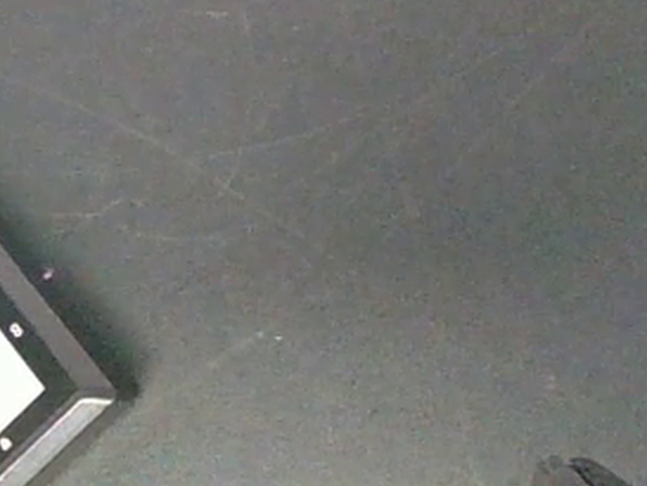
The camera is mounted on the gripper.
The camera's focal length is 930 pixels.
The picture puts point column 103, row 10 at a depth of 255 mm.
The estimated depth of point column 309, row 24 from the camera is 245 mm.
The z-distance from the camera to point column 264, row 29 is 247 mm.
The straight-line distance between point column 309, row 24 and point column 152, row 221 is 67 mm.
